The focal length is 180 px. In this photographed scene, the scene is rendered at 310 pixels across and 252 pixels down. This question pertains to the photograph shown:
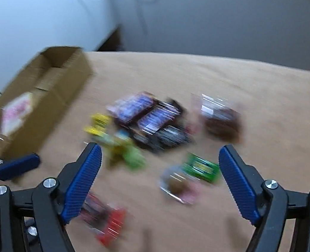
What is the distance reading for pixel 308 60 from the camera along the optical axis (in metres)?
0.548

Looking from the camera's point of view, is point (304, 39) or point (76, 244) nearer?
point (76, 244)

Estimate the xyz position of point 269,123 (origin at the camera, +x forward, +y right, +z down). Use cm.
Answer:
(21.9, 15.7, 0.2)

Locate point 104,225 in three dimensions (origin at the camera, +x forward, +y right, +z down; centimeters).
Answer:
(18.3, -5.8, 11.7)

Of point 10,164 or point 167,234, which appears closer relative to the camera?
point 10,164

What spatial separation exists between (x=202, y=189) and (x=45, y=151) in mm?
243

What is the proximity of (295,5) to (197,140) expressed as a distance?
64.6 centimetres

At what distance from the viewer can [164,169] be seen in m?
0.220

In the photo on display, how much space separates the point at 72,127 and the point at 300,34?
32.00 inches

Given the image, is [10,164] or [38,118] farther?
[38,118]

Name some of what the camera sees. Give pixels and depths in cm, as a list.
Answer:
- green sachet (200, 168): 20.8 cm
- round wrapped sweet (180, 185): 19.3 cm

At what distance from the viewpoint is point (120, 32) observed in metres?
0.801

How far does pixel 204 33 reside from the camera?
66.4 centimetres

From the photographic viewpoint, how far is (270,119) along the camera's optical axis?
222 millimetres

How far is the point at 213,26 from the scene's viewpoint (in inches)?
24.41

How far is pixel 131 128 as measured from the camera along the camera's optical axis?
0.247m

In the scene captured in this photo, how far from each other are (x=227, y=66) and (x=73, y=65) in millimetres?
273

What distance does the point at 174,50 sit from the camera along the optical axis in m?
0.791
